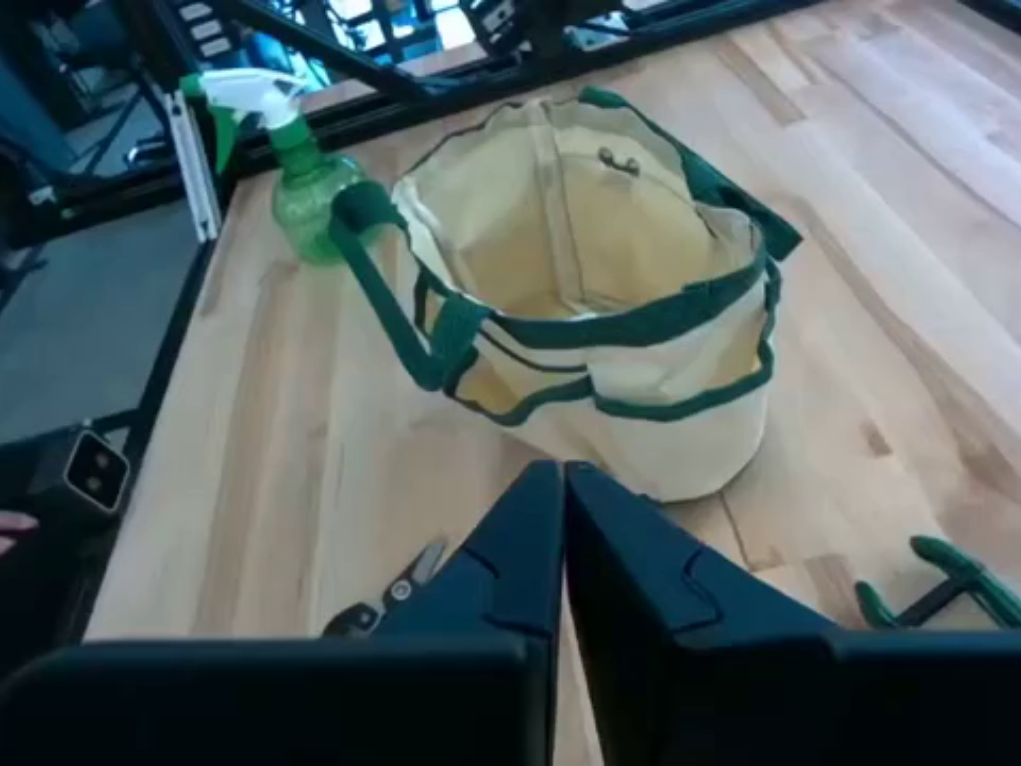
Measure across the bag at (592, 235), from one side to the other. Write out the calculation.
Actual span ≈ 16.4 cm
Edge pixels: (495, 420), (650, 125)
Apparent span = √((650 − 495)² + (420 − 125)²) = 333 px
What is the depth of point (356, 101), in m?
0.75
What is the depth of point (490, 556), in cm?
7.3
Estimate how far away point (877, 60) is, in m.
0.58
